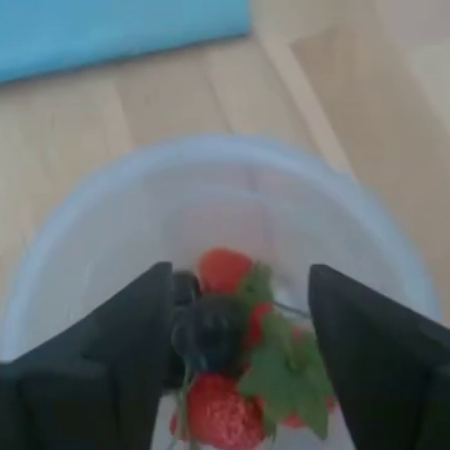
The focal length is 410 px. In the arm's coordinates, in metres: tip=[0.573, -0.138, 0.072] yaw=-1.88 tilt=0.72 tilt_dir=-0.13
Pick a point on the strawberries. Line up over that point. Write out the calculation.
Strawberries: pixel (225, 270)
Going straight down, the gripper lands at: (248, 311)
Error right in the picture: about -0.009 m
Error up in the picture: about 0.017 m
Picture right, in the arm's axes = (cos(yaw), sin(yaw)) = (cos(-1.88), sin(-1.88)) = (-0.304, -0.953)
Picture up, in the arm's axes = (-sin(yaw), cos(yaw)) = (0.953, -0.304)
Move = error right * picture right + error up * picture up = -0.009 * (-0.304, -0.953) + 0.017 * (0.953, -0.304) = (0.019, 0.003) m
Target = tip + move = (0.573, -0.138) + (0.019, 0.003) = (0.592, -0.135) m
Distance to move = sqrt(0.019^2 + 0.003^2) = 0.019 m
Lined up to begin with (within 0.02 m)? 0.019 < 0.02, so yes
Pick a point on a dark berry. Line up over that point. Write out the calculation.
Dark berry: pixel (211, 328)
Going straight down, the gripper lands at: (248, 311)
Error right in the picture: about -0.013 m
Error up in the picture: about -0.006 m
Picture right, in the arm's axes = (cos(yaw), sin(yaw)) = (cos(-1.88), sin(-1.88)) = (-0.304, -0.953)
Picture up, in the arm's axes = (-sin(yaw), cos(yaw)) = (0.953, -0.304)
Move = error right * picture right + error up * picture up = -0.013 * (-0.304, -0.953) + (-0.006) * (0.953, -0.304) = (-0.002, 0.014) m
Target = tip + move = (0.573, -0.138) + (-0.002, 0.014) = (0.571, -0.124) m
Distance to move = sqrt((-0.002)^2 + 0.014^2) = 0.014 m
Lined up to begin with (within 0.02 m)? 0.014 < 0.02, so yes
